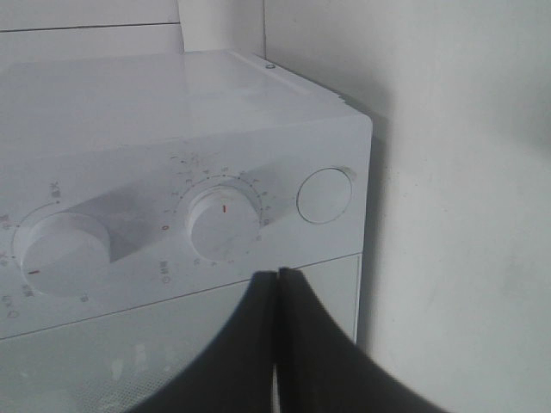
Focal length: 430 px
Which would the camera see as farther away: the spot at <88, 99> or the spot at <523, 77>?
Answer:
spot at <88, 99>
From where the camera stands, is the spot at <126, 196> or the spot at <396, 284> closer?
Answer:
spot at <126, 196>
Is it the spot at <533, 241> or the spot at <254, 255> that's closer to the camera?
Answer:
spot at <533, 241>
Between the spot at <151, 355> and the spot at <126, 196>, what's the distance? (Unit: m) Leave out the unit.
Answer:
0.104
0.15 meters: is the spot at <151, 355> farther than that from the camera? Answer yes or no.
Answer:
Yes
